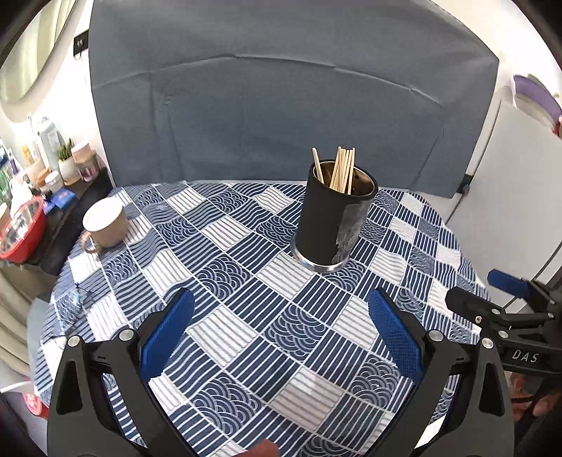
distance between the tablecloth at pixel [246, 316] and the tan mug at pixel [105, 221]: 322 millimetres
the grey-blue backdrop at pixel [281, 116] or the tablecloth at pixel [246, 316] in front: the tablecloth
camera proximity the tan mug at pixel [105, 221] vs pixel [299, 376]: pixel [299, 376]
the wooden sticks at pixel [342, 171] to pixel [316, 55] straight line: 268 millimetres
the wooden sticks at pixel [342, 171] depth value: 340 millimetres
depth order pixel [163, 315] vs pixel [316, 55] - farther: pixel [316, 55]
camera-to-cup holder at pixel [334, 221] distance: 303 millimetres
nearer the camera, pixel [309, 411] or pixel [355, 355]: pixel [309, 411]
